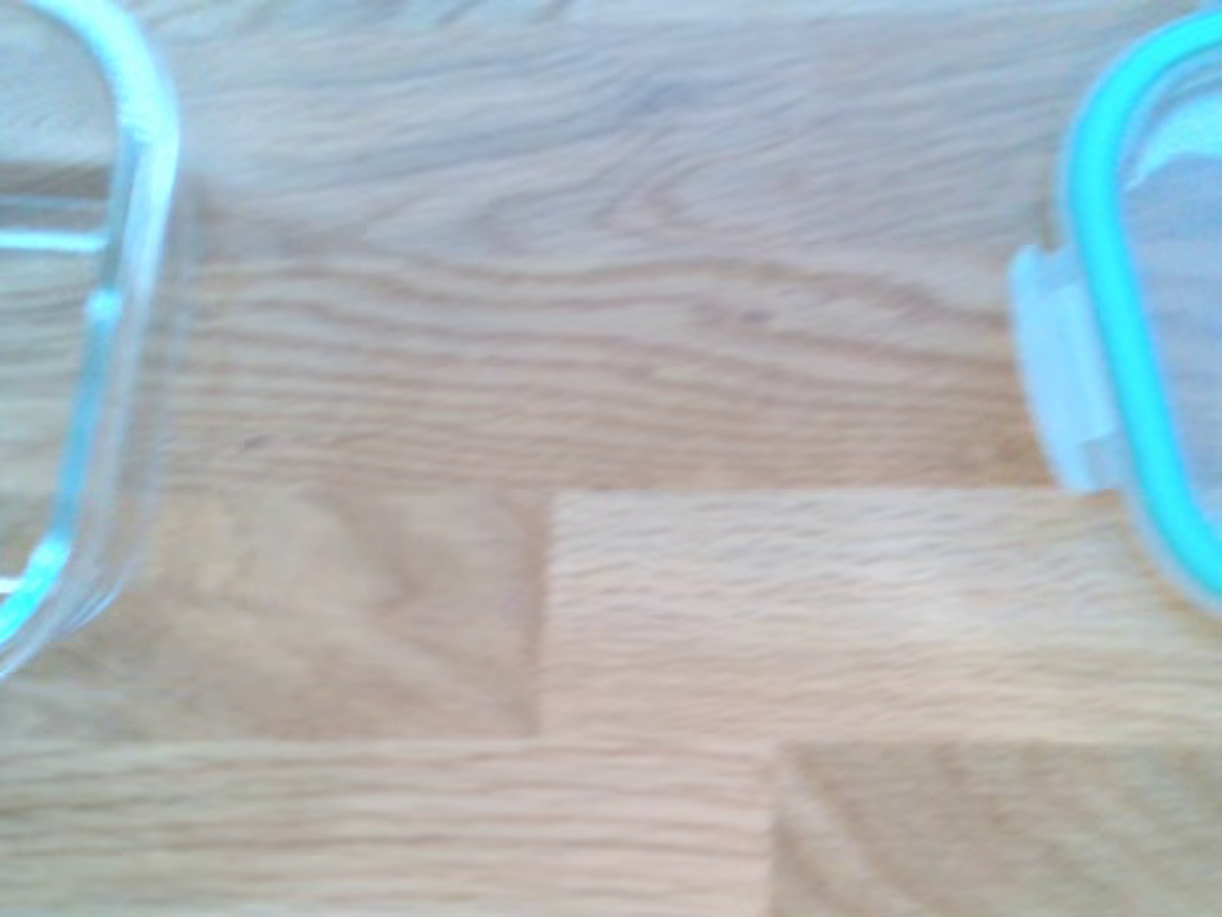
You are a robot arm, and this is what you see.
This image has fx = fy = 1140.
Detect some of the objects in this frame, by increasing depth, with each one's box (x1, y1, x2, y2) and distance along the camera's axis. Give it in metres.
clear turquoise-rimmed lid: [1012, 11, 1222, 602]; 0.228 m
clear glass container: [0, 0, 183, 676]; 0.254 m

